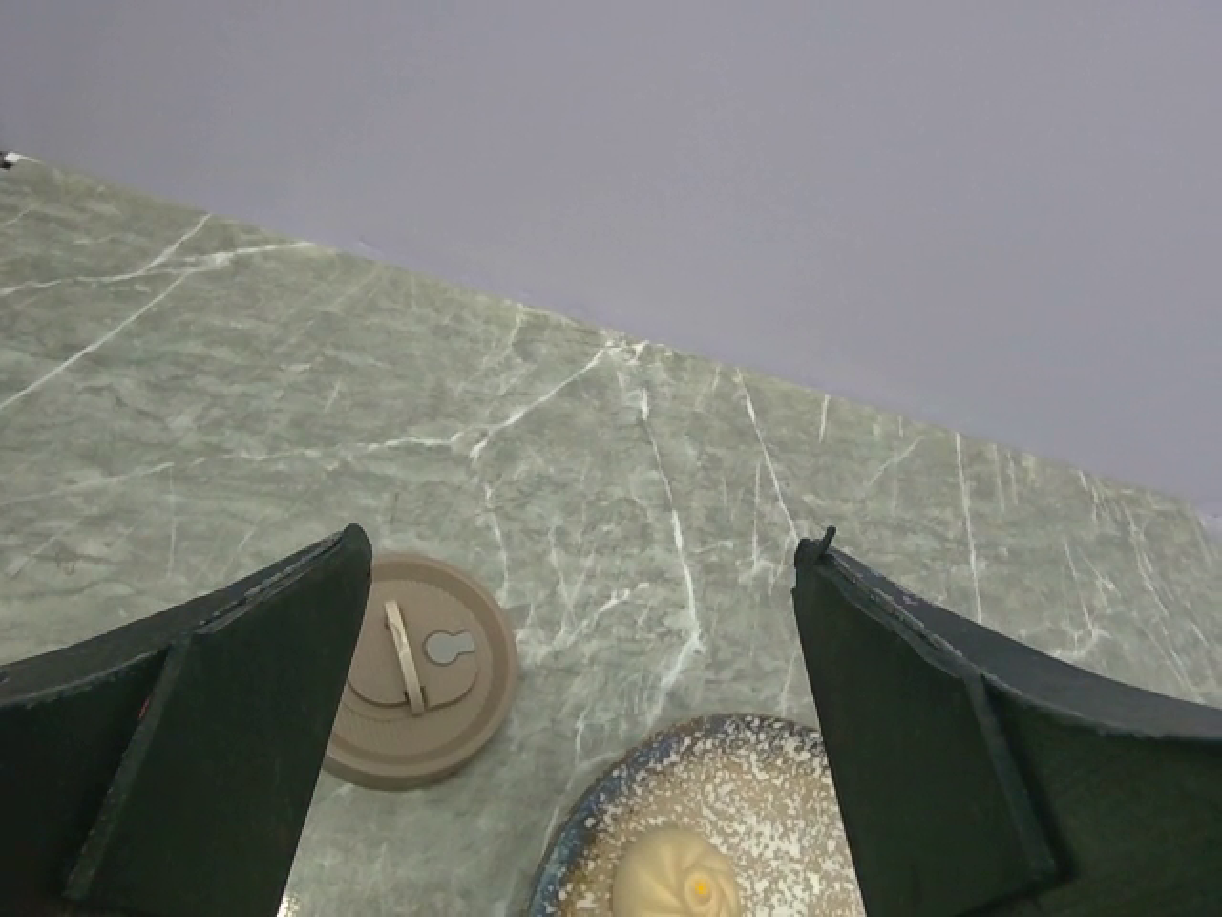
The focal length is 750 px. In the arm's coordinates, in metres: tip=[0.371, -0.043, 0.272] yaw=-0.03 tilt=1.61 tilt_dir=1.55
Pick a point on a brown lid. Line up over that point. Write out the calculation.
Brown lid: at (430, 686)
Spot straight below the gripper: (376, 859)
Offset right in the image ≈ 0.007 m
Offset up in the image ≈ 0.074 m
Image right, in the arm's axes = (cos(yaw), sin(yaw)) = (cos(-0.03), sin(-0.03)) = (1.000, -0.030)
Image up, in the arm's axes = (-sin(yaw), cos(yaw)) = (0.030, 1.000)
Move = offset right · image right + offset up · image up = 0.007 · (1.000, -0.030) + 0.074 · (0.030, 1.000) = (0.009, 0.074) m
Goal = tip + move = (0.371, -0.043) + (0.009, 0.074) = (0.380, 0.031) m
Distance to move = √(0.009² + 0.074²) = 0.075 m
Lined up before the move (within 0.02 m)? 0.075 ≥ 0.02, so no
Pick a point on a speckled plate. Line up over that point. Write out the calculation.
Speckled plate: at (745, 778)
Spot straight below the gripper: (376, 859)
Offset right in the image ≈ 0.185 m
Offset up in the image ≈ 0.057 m
Image right, in the arm's axes = (cos(yaw), sin(yaw)) = (cos(-0.03), sin(-0.03)) = (1.000, -0.030)
Image up, in the arm's axes = (-sin(yaw), cos(yaw)) = (0.030, 1.000)
Move = offset right · image right + offset up · image up = 0.185 · (1.000, -0.030) + 0.057 · (0.030, 1.000) = (0.187, 0.051) m
Goal = tip + move = (0.371, -0.043) + (0.187, 0.051) = (0.558, 0.008) m
Distance to move = √(0.187² + 0.051²) = 0.194 m
Lined up before the move (within 0.02 m)? 0.194 ≥ 0.02, so no
